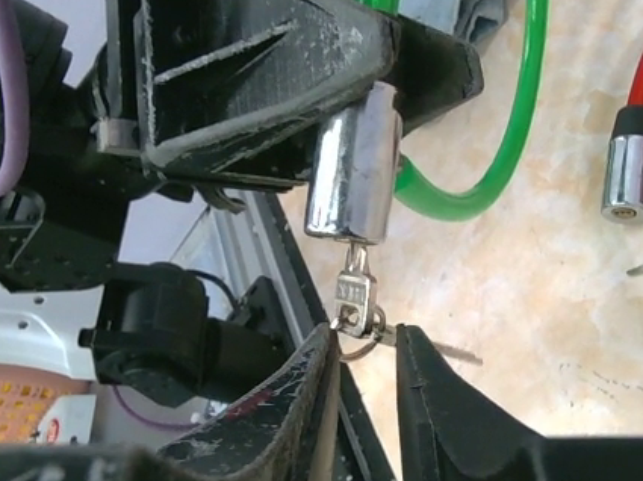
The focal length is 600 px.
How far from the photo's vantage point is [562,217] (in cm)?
33.1

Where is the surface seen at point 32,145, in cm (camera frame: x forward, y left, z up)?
(25.8, 11.8, 3.9)

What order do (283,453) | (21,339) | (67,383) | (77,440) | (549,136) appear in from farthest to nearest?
(67,383) > (77,440) > (21,339) > (549,136) > (283,453)

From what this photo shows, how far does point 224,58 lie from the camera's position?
163 mm

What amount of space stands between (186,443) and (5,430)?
0.855 meters

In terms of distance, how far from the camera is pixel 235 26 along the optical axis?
0.170 meters

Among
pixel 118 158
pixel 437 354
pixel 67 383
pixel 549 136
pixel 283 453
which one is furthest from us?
pixel 67 383

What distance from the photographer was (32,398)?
0.798m

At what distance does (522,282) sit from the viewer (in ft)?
1.101

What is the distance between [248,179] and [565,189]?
217 mm

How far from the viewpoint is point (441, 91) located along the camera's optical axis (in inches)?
5.94

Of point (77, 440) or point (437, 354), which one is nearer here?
point (437, 354)

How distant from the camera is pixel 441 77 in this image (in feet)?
0.493

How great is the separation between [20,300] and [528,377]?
12.31 inches

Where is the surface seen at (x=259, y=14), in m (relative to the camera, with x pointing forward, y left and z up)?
(0.161, 0.016, 0.060)

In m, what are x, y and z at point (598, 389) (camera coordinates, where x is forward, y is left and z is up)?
(0.275, -0.135, -0.073)

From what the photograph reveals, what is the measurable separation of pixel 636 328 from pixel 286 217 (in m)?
0.380

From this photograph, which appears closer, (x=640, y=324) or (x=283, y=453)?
(x=283, y=453)

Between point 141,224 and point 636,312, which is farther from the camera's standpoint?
point 141,224

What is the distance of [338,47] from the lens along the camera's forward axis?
13.7cm

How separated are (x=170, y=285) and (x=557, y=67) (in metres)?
0.304

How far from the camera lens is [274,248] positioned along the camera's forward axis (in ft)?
1.929

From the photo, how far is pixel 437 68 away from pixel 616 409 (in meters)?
0.201
